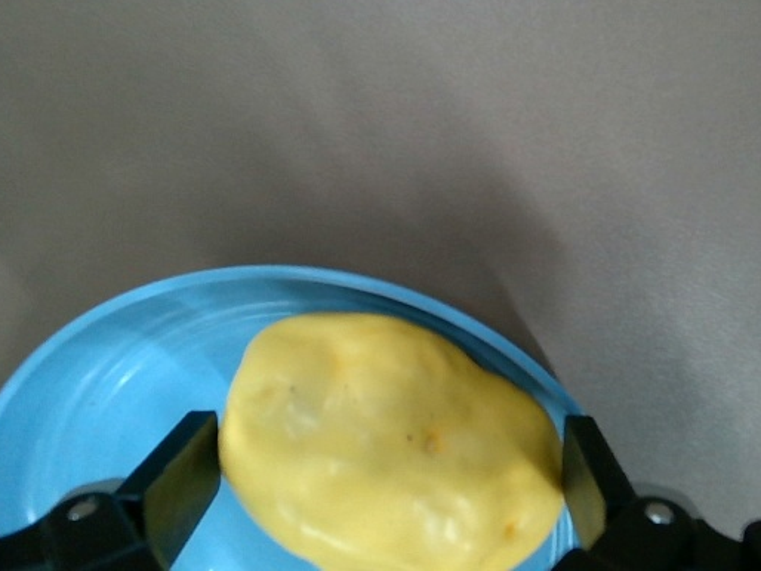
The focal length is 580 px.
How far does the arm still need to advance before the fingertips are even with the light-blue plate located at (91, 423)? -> Something like 0.009 metres.
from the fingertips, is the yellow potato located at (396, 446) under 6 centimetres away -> Yep
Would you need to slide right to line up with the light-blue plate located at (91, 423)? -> Nope
